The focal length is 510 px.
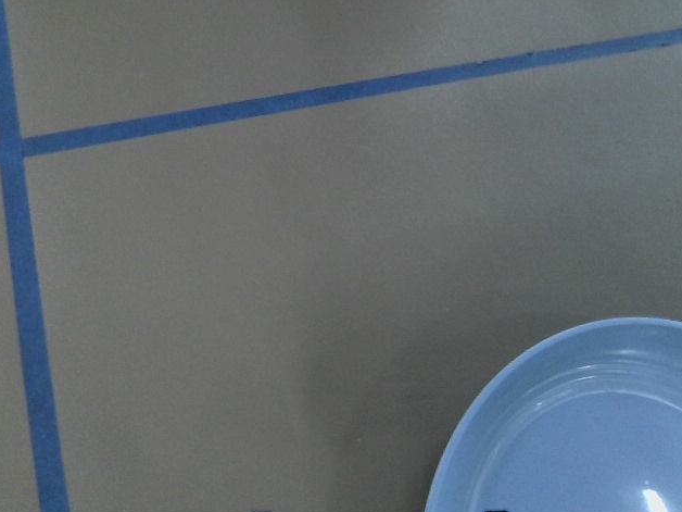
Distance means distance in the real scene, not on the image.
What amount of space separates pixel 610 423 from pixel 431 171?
138 millimetres

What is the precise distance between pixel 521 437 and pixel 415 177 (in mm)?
126

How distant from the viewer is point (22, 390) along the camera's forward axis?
19.6cm

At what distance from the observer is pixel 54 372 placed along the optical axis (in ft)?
0.656

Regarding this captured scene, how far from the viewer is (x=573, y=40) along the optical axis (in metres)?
0.284

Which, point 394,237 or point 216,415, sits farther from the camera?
point 394,237

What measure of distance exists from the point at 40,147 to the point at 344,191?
0.138 m

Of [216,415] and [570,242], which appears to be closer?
[216,415]

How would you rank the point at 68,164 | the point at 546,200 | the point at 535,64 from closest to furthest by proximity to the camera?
1. the point at 68,164
2. the point at 546,200
3. the point at 535,64

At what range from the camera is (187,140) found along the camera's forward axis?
0.777 ft

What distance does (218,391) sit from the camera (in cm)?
20.5

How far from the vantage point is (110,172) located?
0.227 meters

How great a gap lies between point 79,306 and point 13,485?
70 millimetres

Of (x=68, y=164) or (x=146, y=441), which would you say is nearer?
(x=146, y=441)

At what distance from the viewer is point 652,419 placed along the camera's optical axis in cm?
21.9

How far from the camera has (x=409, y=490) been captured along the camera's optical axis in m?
0.203

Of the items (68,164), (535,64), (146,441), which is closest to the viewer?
(146,441)

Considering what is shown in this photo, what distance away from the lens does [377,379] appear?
8.45 inches

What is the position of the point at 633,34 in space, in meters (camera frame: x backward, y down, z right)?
(-0.291, -0.128, 0.169)

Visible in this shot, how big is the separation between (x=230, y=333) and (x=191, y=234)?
0.156 ft

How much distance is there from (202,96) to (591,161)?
19.9cm

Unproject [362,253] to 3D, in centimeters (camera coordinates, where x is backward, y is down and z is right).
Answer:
(-23.1, -0.1, 1.0)

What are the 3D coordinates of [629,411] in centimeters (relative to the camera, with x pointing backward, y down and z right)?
(-21.9, 6.8, 12.6)
